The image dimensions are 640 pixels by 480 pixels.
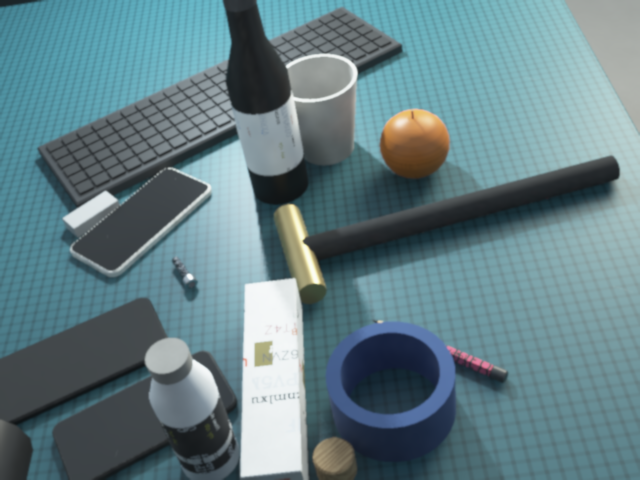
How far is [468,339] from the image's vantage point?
0.702 meters

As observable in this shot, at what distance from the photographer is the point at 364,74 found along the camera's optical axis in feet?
3.283

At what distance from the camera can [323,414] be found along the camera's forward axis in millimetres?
668

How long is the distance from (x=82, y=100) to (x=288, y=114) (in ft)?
1.224

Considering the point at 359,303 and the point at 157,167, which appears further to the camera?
the point at 157,167

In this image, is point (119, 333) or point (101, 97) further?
point (101, 97)

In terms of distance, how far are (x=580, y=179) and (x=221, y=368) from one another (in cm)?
38.3

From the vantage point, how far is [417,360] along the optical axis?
2.202 ft

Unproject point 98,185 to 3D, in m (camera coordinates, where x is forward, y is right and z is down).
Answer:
(0.892, -0.239, -0.059)

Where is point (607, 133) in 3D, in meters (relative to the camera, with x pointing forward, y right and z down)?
(0.865, 0.300, -0.111)

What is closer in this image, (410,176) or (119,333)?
(119,333)

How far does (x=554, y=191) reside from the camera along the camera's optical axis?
793mm

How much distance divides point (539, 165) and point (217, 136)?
353 mm

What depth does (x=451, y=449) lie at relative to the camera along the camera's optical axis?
2.069ft

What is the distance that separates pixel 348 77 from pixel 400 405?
36.5cm

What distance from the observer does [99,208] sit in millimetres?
867

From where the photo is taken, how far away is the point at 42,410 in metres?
0.702
